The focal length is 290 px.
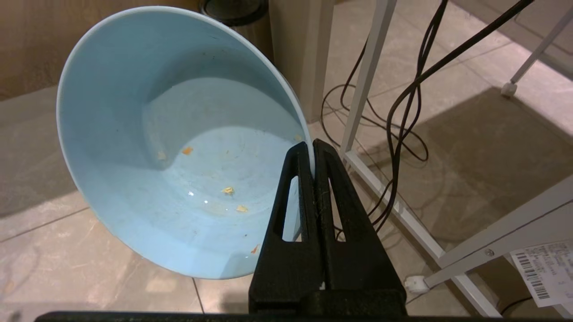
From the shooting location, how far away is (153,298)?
687 millimetres

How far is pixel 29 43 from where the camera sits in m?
1.289

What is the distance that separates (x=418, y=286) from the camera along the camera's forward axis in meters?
0.666

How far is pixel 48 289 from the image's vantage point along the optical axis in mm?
702

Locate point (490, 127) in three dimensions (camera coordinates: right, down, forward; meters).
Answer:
(0.689, -0.118, 0.984)

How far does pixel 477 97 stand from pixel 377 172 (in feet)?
1.740

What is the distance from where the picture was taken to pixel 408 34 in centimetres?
126.7

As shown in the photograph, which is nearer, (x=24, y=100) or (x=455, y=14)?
(x=24, y=100)

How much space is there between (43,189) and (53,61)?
66.8 centimetres

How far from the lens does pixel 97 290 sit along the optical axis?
2.293 ft

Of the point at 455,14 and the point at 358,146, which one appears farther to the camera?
the point at 455,14

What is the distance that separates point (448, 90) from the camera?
1076mm

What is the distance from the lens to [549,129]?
987mm

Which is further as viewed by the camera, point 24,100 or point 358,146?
point 24,100

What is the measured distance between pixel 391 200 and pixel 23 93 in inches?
53.92

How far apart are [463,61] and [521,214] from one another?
1.021 meters

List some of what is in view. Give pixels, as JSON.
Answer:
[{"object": "dish", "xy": [179, 148]}]

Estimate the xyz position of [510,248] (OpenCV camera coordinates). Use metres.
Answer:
(0.315, 0.123, 0.409)
